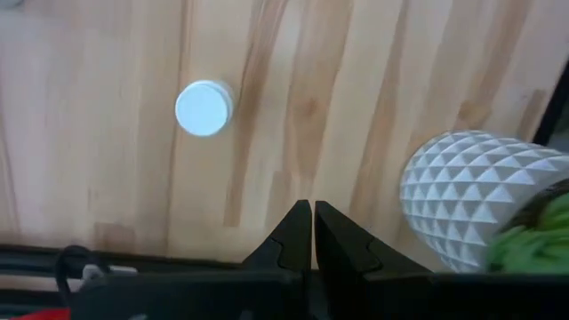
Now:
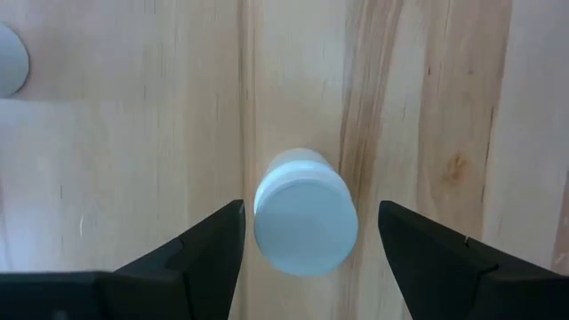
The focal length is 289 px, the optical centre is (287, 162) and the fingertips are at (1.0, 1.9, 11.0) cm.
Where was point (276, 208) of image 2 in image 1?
[186, 101]
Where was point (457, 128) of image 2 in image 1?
[313, 83]
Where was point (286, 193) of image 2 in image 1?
[192, 94]
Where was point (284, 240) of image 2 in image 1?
[188, 116]
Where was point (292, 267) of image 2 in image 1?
[192, 131]
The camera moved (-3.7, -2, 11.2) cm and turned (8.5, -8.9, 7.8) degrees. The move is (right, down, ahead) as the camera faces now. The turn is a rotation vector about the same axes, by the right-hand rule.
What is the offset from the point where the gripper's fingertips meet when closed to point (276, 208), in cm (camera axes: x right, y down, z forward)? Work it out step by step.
Same point in image 1: (186, 101)
Lens distortion: small
With the camera's turn undone = (186, 101) rotated by (-8.5, 8.9, -7.8) degrees = (231, 157)
Disparity in y = 157 - 208 = -51 px
Pixels from centre = 157 - 162 = -5 px
Depth = (focal length * move down - pixels from centre * move ahead) / disparity = (289 * (-2) - (-5) * 11.2) / (-51) = (-578 - (-56)) / (-51) = -522 / (-51) = 10.2 cm
Right of the camera = (x - centre x) * depth / focal length = (276 - 287) * 10.2 / 289 = -0.4 cm
Down from the camera = (y - centre y) * depth / focal length = (208 - 162) * 10.2 / 289 = 1.6 cm
From the fingertips = (right, down, depth) - fingertips = (-0.4, 1.6, 10.2) - (1.0, 1.9, 11.0) = (-1.4, -0.3, -0.8) cm
Would closing now pinch that exact spot? yes
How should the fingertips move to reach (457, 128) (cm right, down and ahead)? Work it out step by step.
Same point in image 1: (313, 83)
Lens distortion: small
With the camera's turn undone = (313, 83) rotated by (-8.5, 8.9, -7.8) degrees = (350, 120)
Disparity in x = 350 - 457 = -107 px
Pixels from centre = 350 - 287 = 63 px
Depth = (focal length * move right - pixels from centre * move ahead) / disparity = (289 * (-3.7) - 63 * 11.2) / (-107) = (-1069.3 - 705.6) / (-107) = -1774.9 / (-107) = 16.6 cm
Right of the camera = (x - centre x) * depth / focal length = (457 - 287) * 16.6 / 289 = 9.8 cm
Down from the camera = (y - centre y) * depth / focal length = (128 - 162) * 16.6 / 289 = -2.0 cm
From the fingertips = (right, down, depth) - fingertips = (9.8, -2.0, 16.6) - (1.0, 1.9, 11.0) = (8.8, -3.9, 5.6) cm
Would closing now pinch that exact spot? no
